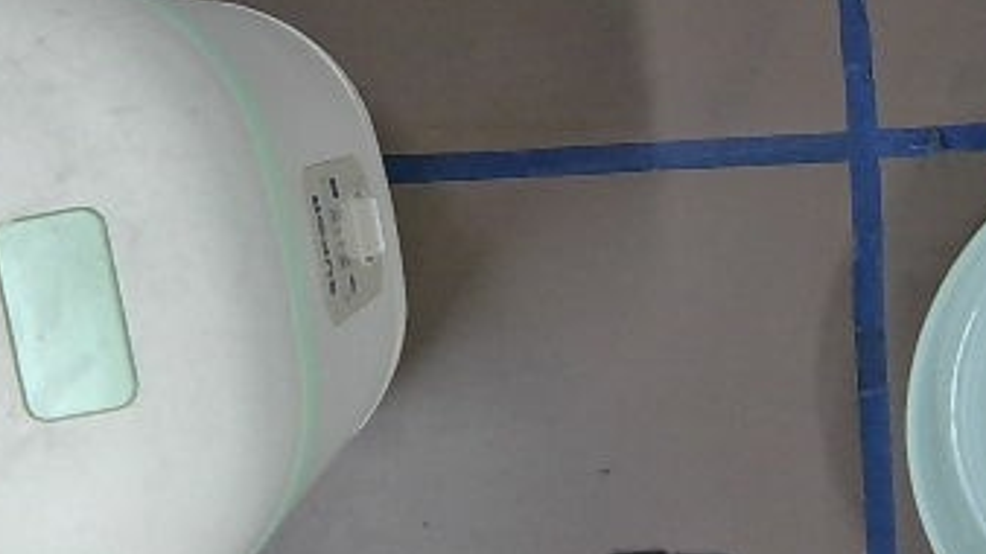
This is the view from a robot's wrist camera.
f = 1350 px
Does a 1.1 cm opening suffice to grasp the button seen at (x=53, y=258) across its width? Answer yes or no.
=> No
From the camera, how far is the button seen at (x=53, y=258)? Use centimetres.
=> Approx. 29.5 cm
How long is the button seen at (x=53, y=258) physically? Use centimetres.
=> Approx. 4.5 cm
